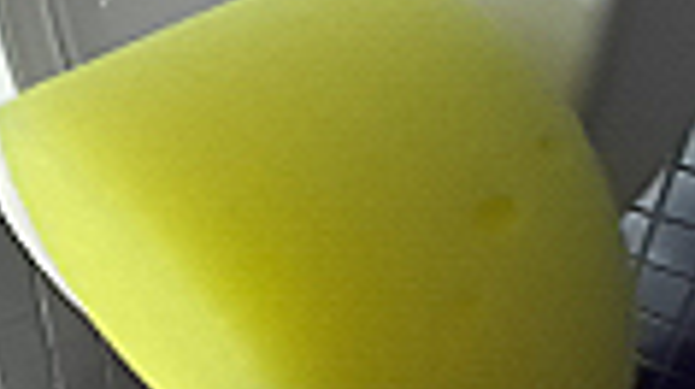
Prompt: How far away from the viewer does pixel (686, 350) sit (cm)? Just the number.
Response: 49.4

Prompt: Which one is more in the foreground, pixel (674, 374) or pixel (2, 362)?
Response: pixel (674, 374)

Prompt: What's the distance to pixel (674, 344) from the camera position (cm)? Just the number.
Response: 49.9

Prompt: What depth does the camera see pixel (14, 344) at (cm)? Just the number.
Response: 79.0

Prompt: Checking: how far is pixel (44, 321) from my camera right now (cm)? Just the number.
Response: 81.4

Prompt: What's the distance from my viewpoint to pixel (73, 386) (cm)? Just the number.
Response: 88.6

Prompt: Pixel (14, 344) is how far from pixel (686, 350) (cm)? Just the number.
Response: 89.8

